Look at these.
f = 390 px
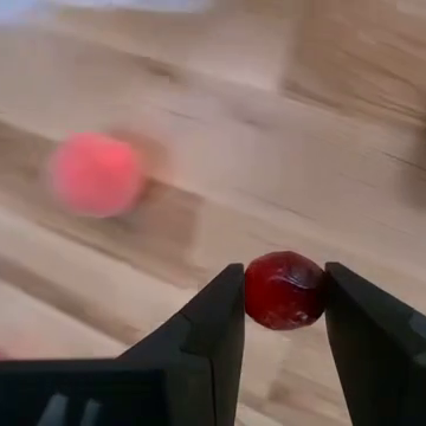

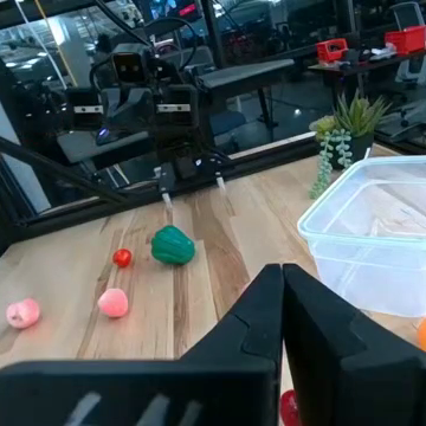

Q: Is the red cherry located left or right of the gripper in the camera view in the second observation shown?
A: left
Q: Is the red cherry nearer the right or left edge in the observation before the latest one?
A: right
